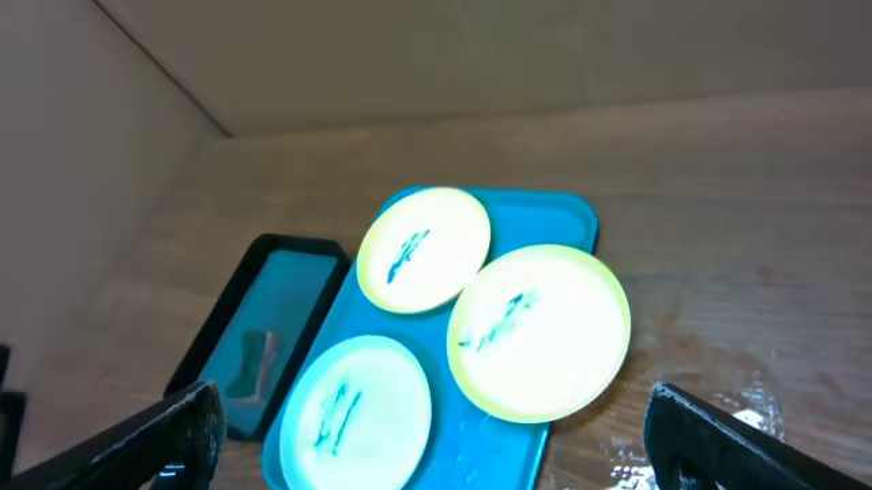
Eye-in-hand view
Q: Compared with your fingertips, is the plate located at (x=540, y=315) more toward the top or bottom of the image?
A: top
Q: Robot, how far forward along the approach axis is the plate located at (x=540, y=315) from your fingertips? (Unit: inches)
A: roughly 12.4in
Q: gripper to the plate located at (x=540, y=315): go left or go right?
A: right
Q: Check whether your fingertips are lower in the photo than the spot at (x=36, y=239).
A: yes
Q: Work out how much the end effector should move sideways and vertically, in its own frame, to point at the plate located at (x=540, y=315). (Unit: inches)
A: right 4.3in; down 7.3in
